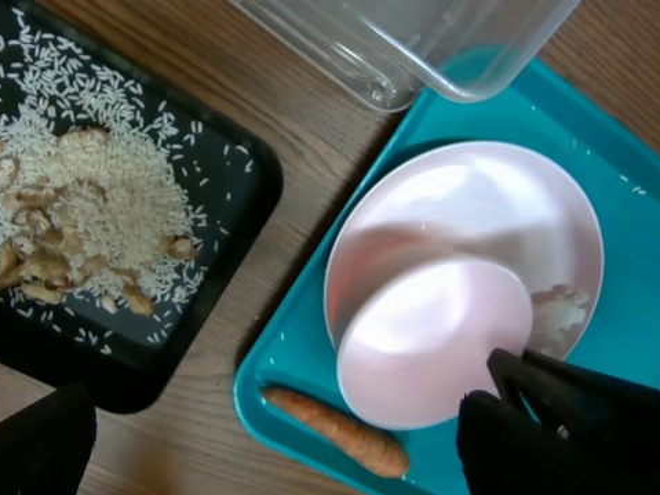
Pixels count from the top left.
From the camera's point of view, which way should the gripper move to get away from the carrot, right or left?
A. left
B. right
A. left
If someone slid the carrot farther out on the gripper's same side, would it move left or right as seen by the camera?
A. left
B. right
B. right
